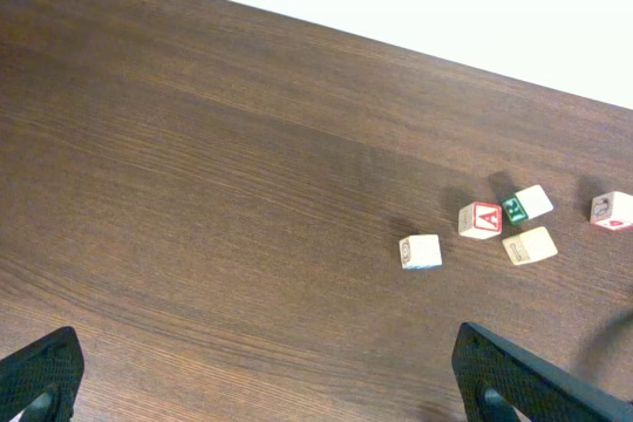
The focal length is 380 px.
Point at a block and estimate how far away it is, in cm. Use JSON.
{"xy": [529, 246], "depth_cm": 38.8}
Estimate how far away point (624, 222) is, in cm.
40.4
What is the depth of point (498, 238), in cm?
42.2
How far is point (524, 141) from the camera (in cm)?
45.7
